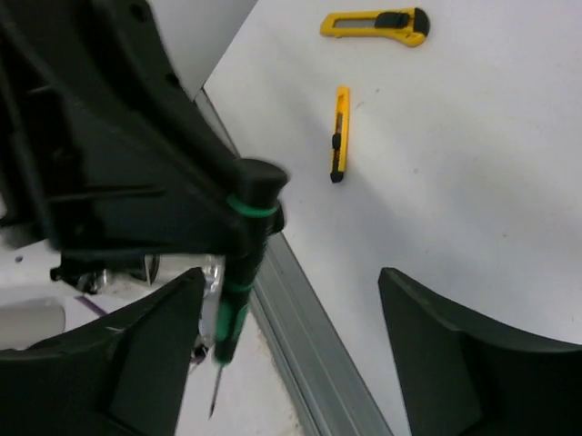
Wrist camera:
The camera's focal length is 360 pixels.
Prompt: At what distance from the camera does the grey metal rail at (308, 344) appear (millimeters)?
Response: Roughly 351 mm.

Prompt: Compute the depth of the screwdriver at (237, 263) in camera coordinates. Use millimeters.
Response: Roughly 131 mm.

Prompt: Which sits in front relative to the camera, point (289, 203) or point (167, 165)?
Response: Point (167, 165).

